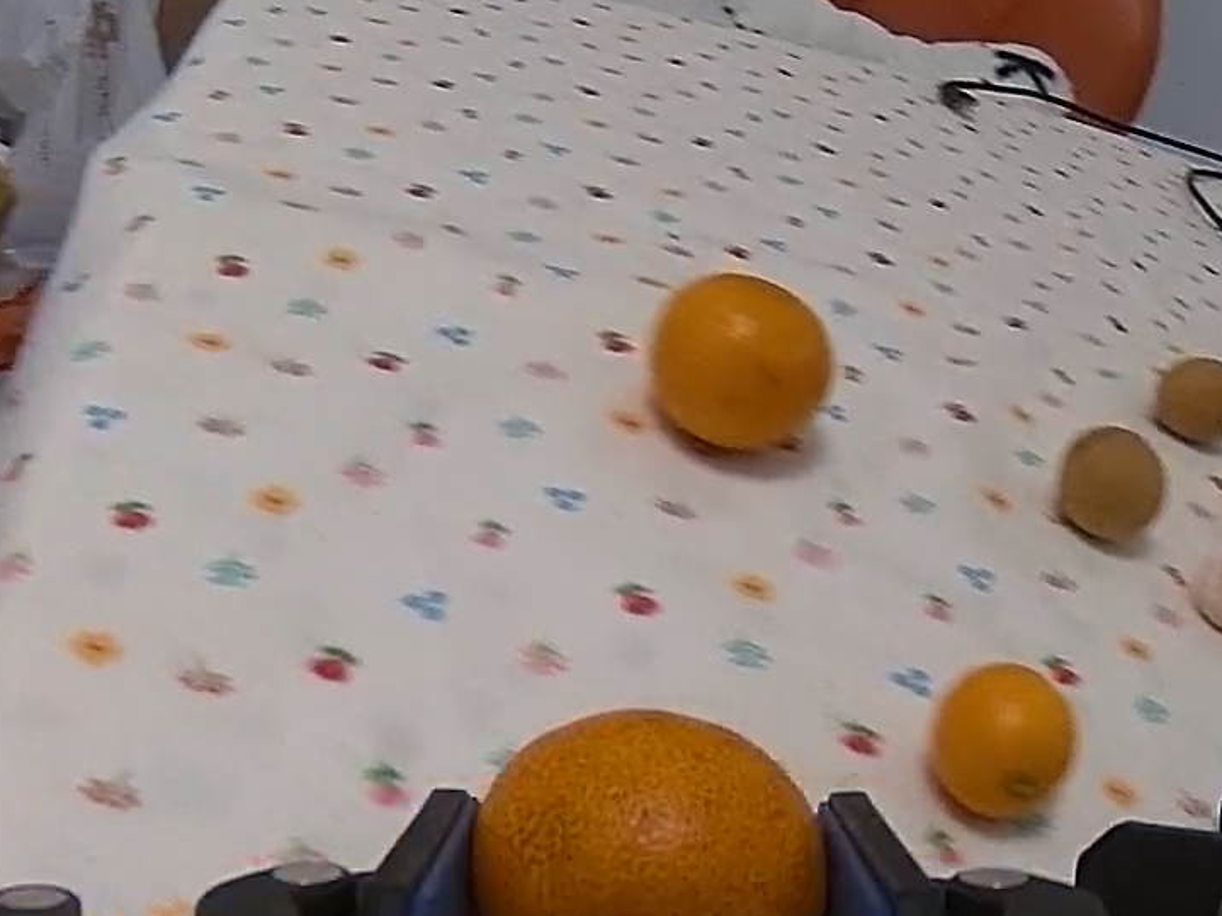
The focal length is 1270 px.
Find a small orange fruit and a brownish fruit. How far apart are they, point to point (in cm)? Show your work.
Small orange fruit: at (738, 349), depth ≈ 25.2 cm
Brownish fruit: at (1107, 486), depth ≈ 27.9 cm
Difference in the image plane ≈ 9.1 cm
Depth difference = 27.9 - 25.2 = 2.7 cm
Total distance = √(difference in the image plane² + depth difference²) = √(9.1² + 2.7²) = 9.5 cm
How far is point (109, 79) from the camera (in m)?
1.389
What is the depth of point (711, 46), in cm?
51.0
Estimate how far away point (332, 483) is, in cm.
22.4
